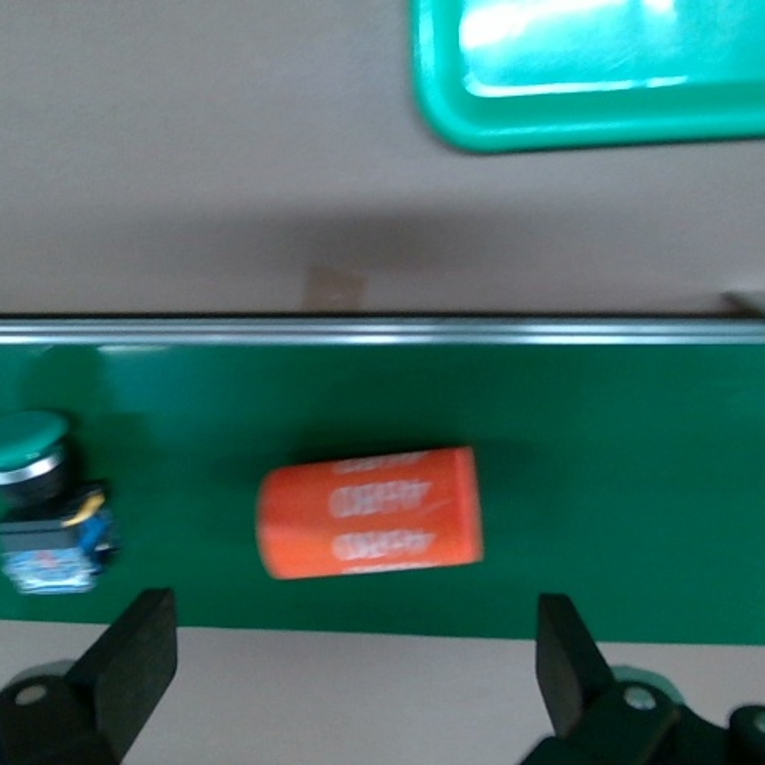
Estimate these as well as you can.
**Could you tell me how far to the left or right the green tray located at (528, 72) is from the fingers?
(A) 6.6 cm right
(B) 6.6 cm left**
A

**The green tray located at (528, 72): does the gripper go up or down in its camera picture to point straight at it?
(A) up
(B) down**
A

**how far to the green-capped button from the fingertips
(A) 18.1 cm
(B) 11.8 cm**
A

**How far in front of the end effector tip, along its axis, is the green tray located at (528, 72)?
(A) 12.2 cm
(B) 8.5 cm**
A

